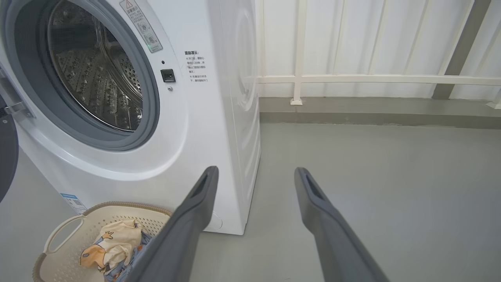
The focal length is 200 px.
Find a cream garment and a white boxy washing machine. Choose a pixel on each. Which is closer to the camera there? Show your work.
Cream garment: at (117, 241), depth: about 47.2 cm
White boxy washing machine: at (129, 95), depth: about 60.2 cm
Depths: 47.2 < 60.2
Closer: cream garment
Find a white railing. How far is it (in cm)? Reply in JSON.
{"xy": [298, 78], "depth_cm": 107.2}
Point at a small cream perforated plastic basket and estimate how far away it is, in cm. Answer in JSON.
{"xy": [58, 267], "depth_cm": 41.5}
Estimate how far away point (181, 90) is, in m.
0.336
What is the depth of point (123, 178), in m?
0.478
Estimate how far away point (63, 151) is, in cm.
47.5
